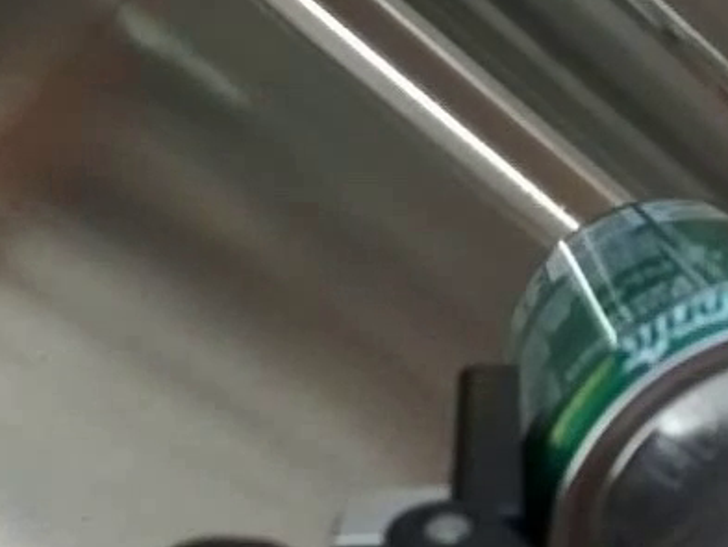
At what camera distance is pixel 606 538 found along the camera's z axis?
0.14m

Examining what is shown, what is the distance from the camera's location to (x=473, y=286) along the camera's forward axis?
0.30m

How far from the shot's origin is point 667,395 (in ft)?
0.46

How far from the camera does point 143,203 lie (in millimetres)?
291

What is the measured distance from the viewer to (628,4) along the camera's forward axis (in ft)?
0.88

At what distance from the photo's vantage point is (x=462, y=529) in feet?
0.40

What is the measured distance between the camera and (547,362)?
0.538 feet

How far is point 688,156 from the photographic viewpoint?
0.28 meters

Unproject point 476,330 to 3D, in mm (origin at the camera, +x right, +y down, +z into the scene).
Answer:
(25, 13, 299)

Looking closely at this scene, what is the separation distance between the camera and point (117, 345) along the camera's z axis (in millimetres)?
296

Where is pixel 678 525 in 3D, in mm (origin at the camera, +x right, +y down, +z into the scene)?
(34, 27, 143)
